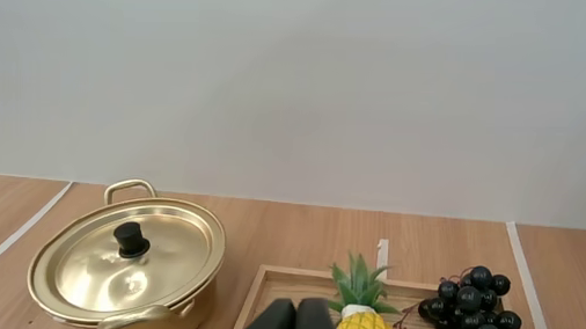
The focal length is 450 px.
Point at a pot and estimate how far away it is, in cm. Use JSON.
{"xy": [126, 275], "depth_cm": 39.3}
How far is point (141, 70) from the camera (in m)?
0.529
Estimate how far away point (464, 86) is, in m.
0.496
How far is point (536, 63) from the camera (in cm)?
47.1
